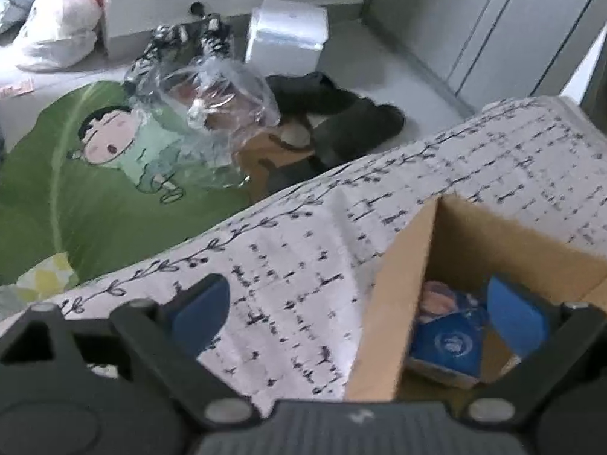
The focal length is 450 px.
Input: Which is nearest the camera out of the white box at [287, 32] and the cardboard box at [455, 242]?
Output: The cardboard box
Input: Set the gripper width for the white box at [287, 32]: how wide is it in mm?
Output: 203 millimeters
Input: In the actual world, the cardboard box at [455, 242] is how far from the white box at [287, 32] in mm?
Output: 983 millimeters
